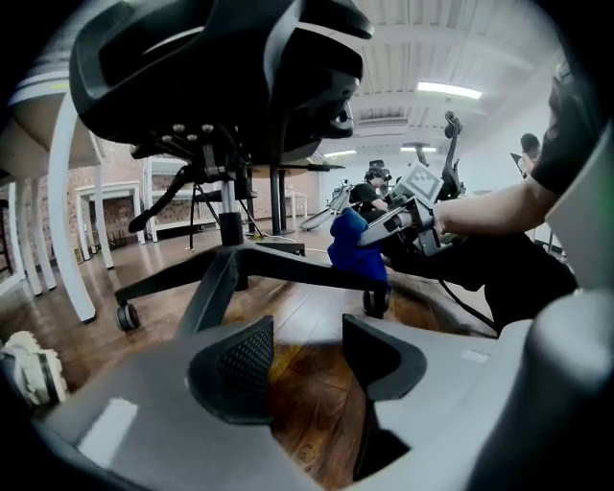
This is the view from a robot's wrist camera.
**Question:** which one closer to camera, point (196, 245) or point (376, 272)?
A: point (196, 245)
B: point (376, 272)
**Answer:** B

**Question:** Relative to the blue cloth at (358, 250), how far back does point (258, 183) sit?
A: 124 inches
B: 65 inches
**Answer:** A

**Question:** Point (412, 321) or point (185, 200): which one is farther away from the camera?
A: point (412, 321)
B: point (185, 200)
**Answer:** B

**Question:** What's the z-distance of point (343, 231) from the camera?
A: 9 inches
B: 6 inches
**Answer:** A

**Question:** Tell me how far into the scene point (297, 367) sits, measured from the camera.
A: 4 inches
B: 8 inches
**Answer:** B

